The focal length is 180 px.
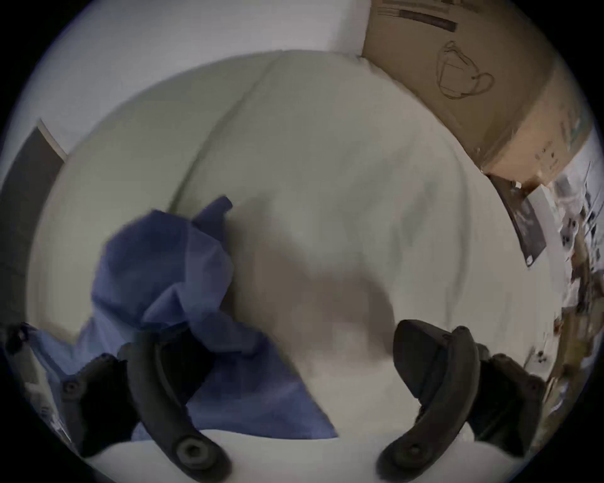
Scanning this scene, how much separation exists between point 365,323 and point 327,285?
0.033 m

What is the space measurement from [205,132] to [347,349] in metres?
0.230

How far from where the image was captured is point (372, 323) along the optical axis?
9.6 cm

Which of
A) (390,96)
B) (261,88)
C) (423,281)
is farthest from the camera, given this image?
(390,96)

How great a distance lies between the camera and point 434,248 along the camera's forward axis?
11.6 centimetres

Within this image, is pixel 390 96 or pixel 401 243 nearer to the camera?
pixel 401 243

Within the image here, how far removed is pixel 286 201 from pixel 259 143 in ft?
0.230

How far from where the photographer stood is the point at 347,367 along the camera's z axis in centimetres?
8.6

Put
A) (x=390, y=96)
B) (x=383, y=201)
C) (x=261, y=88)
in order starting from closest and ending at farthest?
(x=383, y=201)
(x=261, y=88)
(x=390, y=96)

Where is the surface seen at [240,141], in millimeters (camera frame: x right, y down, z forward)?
(-57, -94, 144)

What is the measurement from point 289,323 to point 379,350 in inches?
2.30

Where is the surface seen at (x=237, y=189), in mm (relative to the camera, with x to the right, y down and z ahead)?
(-48, -39, 124)

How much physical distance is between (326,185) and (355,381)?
13.5 centimetres

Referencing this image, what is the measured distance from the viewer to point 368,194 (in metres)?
0.129

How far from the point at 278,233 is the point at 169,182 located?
0.376ft

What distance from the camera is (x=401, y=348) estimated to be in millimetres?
69

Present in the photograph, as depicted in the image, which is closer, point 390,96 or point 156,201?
point 156,201

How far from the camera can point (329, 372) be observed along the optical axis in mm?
84

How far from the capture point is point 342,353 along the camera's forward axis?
0.089 m

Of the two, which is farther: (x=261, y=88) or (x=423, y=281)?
(x=261, y=88)

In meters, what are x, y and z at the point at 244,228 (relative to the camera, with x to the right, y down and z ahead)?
(-0.038, -0.009, 0.113)

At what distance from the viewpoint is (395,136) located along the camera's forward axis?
164 millimetres

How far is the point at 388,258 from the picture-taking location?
111 mm
